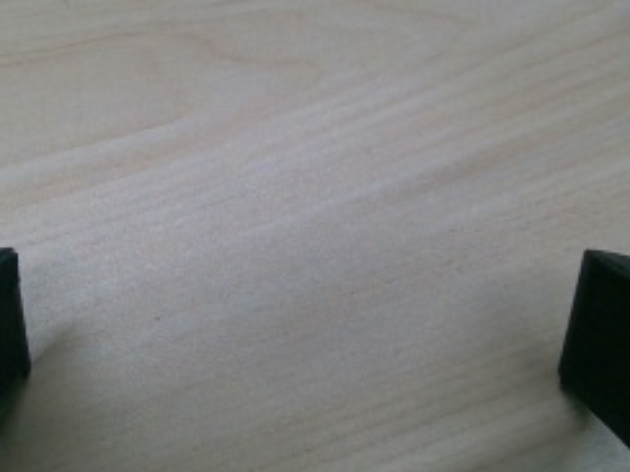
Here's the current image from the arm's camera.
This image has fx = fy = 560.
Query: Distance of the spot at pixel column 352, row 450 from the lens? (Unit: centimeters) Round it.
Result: Around 9 cm.
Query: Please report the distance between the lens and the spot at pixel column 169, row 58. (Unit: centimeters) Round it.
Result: Around 13 cm.
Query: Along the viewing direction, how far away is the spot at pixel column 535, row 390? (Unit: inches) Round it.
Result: Around 4 in.
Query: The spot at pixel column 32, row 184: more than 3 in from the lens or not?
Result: Yes.
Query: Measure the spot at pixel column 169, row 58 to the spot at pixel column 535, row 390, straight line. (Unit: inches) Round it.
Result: Around 4 in.
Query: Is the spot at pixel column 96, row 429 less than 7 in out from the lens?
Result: Yes.
